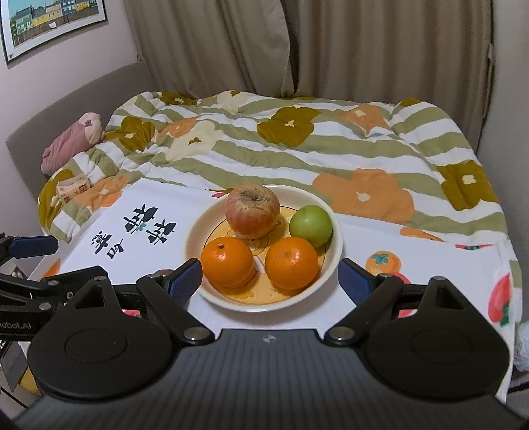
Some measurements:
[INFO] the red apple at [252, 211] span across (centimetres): 6.9
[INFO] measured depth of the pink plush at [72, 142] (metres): 0.893
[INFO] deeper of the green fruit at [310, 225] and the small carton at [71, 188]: small carton
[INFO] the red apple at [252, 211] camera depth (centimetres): 29.4
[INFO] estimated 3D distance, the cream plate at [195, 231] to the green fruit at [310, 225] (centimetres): 15.7
